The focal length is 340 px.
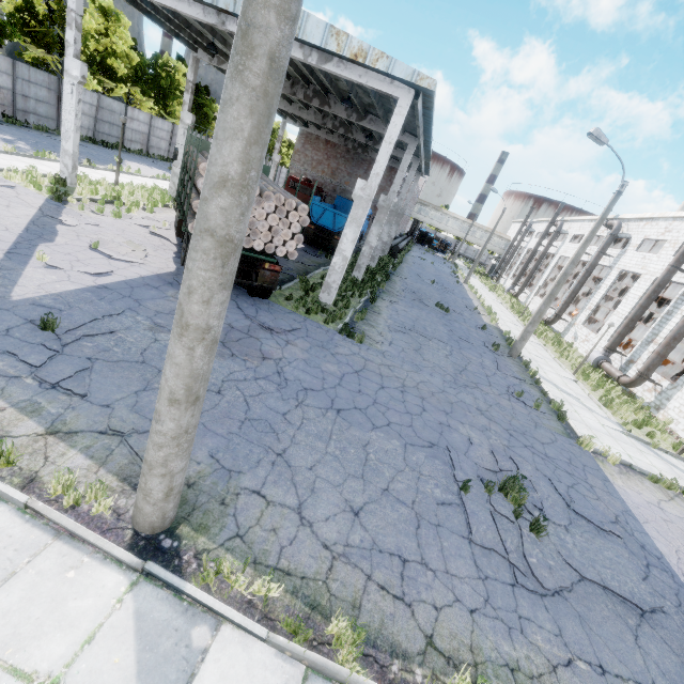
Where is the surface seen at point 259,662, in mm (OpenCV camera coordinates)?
(-818, 3162, 3379)

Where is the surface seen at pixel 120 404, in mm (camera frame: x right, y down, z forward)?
(-3635, 1025, 5605)

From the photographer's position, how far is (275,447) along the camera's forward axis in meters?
6.06

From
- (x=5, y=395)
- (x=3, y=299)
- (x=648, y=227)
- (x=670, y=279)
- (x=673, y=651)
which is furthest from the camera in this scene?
(x=648, y=227)

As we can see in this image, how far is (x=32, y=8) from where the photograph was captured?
2502 cm

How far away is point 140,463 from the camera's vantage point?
15.8 feet

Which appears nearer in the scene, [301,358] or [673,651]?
[673,651]

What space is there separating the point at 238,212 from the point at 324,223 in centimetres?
2134

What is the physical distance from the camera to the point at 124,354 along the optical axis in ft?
22.1

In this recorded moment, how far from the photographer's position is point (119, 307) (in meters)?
8.15

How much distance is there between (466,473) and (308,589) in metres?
4.47

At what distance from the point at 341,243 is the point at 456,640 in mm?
11954

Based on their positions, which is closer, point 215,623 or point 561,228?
point 215,623

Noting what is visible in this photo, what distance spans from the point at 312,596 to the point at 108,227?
1392 centimetres

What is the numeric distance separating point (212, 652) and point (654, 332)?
27525 millimetres

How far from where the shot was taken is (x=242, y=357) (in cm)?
823

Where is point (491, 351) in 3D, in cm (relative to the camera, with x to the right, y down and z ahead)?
(764, 47, 1752)

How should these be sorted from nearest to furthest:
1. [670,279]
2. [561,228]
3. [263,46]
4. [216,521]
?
[263,46] → [216,521] → [670,279] → [561,228]

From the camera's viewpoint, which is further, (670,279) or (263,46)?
(670,279)

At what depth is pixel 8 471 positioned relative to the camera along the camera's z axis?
409 cm

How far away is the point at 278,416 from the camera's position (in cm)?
683

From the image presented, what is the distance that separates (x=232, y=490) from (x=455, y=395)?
7.93 metres

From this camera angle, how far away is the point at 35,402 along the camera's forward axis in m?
5.06
